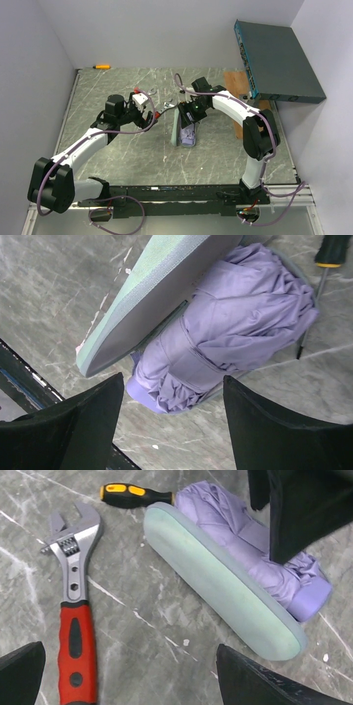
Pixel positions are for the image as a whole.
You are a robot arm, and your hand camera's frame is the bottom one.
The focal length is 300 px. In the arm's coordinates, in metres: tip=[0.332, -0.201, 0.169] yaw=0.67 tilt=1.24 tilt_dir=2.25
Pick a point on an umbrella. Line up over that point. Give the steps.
Umbrella: pixel (257, 538)
Where the gripper would land: (138, 688)
Gap right in the picture ≈ 0.111 m
Gap up in the picture ≈ 0.130 m
Picture right, in the arm's axes = (cos(yaw), sin(yaw)) = (cos(0.67), sin(0.67)) = (0.784, 0.621)
Picture up, in the arm's axes = (-sin(yaw), cos(yaw)) = (-0.621, 0.784)
Move = gap right · picture right + gap up · picture up = 0.111 · (0.784, 0.621) + 0.130 · (-0.621, 0.784) = (0.006, 0.171) m
New position = tip + move = (0.332, -0.201) + (0.006, 0.171) = (0.338, -0.030) m
Length of the move = √(0.006² + 0.171²) = 0.171 m
Lined up to begin with (within 0.02 m)? 0.171 ≥ 0.02, so no
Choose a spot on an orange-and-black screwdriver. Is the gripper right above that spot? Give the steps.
Orange-and-black screwdriver: pixel (133, 495)
Where the gripper would land: (138, 688)
Gap right in the picture ≈ -0.009 m
Gap up in the picture ≈ 0.210 m
Picture right, in the arm's axes = (cos(yaw), sin(yaw)) = (cos(0.67), sin(0.67)) = (0.784, 0.621)
Picture up, in the arm's axes = (-sin(yaw), cos(yaw)) = (-0.621, 0.784)
Move = gap right · picture right + gap up · picture up = -0.009 · (0.784, 0.621) + 0.210 · (-0.621, 0.784) = (-0.137, 0.159) m
New position = tip + move = (0.332, -0.201) + (-0.137, 0.159) = (0.195, -0.042) m
Length of the move = √((-0.137)² + 0.159²) = 0.210 m
Lined up (within 0.02 m)? 0.210 ≥ 0.02, so no
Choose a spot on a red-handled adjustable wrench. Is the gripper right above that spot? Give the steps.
Red-handled adjustable wrench: pixel (75, 634)
Where the gripper would land: (138, 688)
Gap right in the picture ≈ -0.063 m
Gap up in the picture ≈ 0.048 m
Picture right, in the arm's axes = (cos(yaw), sin(yaw)) = (cos(0.67), sin(0.67)) = (0.784, 0.621)
Picture up, in the arm's axes = (-sin(yaw), cos(yaw)) = (-0.621, 0.784)
Move = gap right · picture right + gap up · picture up = -0.063 · (0.784, 0.621) + 0.048 · (-0.621, 0.784) = (-0.079, -0.001) m
New position = tip + move = (0.332, -0.201) + (-0.079, -0.001) = (0.253, -0.202) m
Length of the move = √((-0.079)² + (-0.001)²) = 0.079 m
Lined up (within 0.02 m)? 0.079 ≥ 0.02, so no
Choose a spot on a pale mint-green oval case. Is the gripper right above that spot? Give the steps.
Pale mint-green oval case: pixel (223, 589)
Where the gripper would land: (138, 688)
Gap right in the picture ≈ 0.073 m
Gap up in the picture ≈ 0.075 m
Picture right, in the arm's axes = (cos(yaw), sin(yaw)) = (cos(0.67), sin(0.67)) = (0.784, 0.621)
Picture up, in the arm's axes = (-sin(yaw), cos(yaw)) = (-0.621, 0.784)
Move = gap right · picture right + gap up · picture up = 0.073 · (0.784, 0.621) + 0.075 · (-0.621, 0.784) = (0.011, 0.104) m
New position = tip + move = (0.332, -0.201) + (0.011, 0.104) = (0.343, -0.097) m
Length of the move = √(0.011² + 0.104²) = 0.105 m
Lined up (within 0.02 m)? 0.105 ≥ 0.02, so no
